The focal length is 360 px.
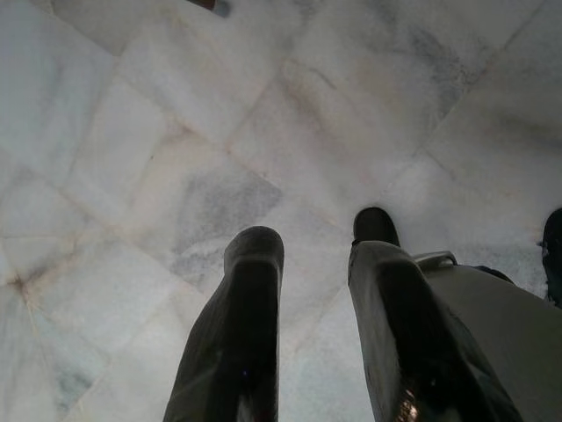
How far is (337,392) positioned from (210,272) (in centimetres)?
32.6

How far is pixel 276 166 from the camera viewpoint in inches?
25.60

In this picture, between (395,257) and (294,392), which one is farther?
(294,392)

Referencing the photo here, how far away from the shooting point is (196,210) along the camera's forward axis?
68.3cm

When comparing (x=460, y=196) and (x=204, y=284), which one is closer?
(x=460, y=196)

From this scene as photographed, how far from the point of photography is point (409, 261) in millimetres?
80

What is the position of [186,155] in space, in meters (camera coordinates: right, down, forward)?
(-0.186, -0.107, 0.678)

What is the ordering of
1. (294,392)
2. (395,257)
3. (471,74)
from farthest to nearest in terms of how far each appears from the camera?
(294,392), (471,74), (395,257)

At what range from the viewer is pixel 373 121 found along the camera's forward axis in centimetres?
61.7

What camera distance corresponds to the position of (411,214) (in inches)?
24.23

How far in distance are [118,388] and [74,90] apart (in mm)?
622

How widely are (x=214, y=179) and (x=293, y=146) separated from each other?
0.529 feet

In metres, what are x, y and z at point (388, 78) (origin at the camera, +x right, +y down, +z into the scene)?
(0.179, -0.227, 0.609)

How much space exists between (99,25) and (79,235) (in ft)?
1.382

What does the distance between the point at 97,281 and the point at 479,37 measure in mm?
844

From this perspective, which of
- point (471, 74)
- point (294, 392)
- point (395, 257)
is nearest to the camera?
point (395, 257)

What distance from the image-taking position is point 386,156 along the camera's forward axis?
2.022ft

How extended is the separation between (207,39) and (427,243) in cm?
54.0

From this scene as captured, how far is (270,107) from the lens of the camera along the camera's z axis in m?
0.645

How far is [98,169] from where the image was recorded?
0.714 meters

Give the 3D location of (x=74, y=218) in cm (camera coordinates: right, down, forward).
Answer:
(-43.4, 1.5, 73.3)

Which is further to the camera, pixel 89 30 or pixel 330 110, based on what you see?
pixel 89 30

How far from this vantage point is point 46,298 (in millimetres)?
759
